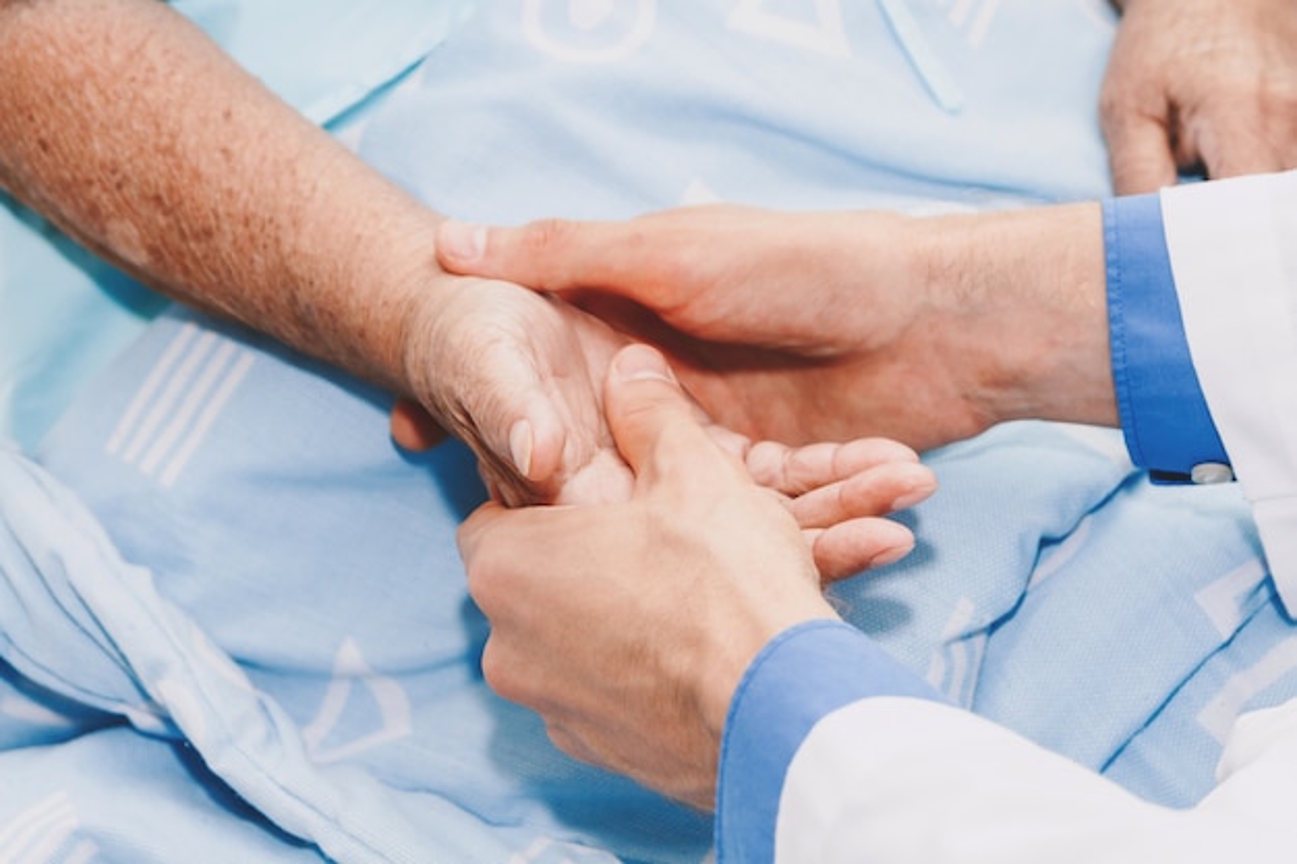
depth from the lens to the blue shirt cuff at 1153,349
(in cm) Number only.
69.0
